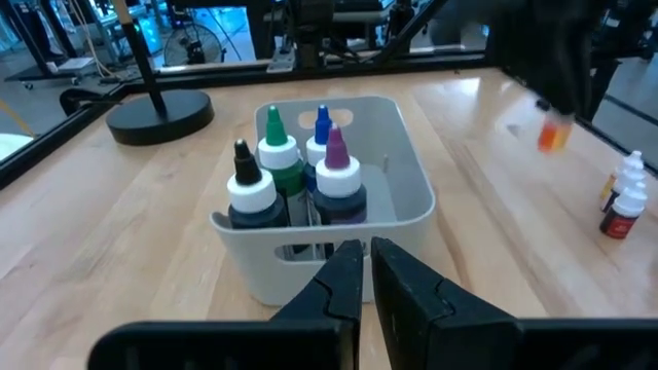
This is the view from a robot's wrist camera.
[request] In a pixel editor, which arrow, left or right, would you hold to drag a marker placed on the small white cap at [252, 196] over to the small bottle at [624, 212]?
a: left
b: right
[reply] b
[request] Going to the green-bodied bottle at [282, 162] after the small bottle at [624, 212], would the gripper head right or left?
a: left
b: right
[reply] a
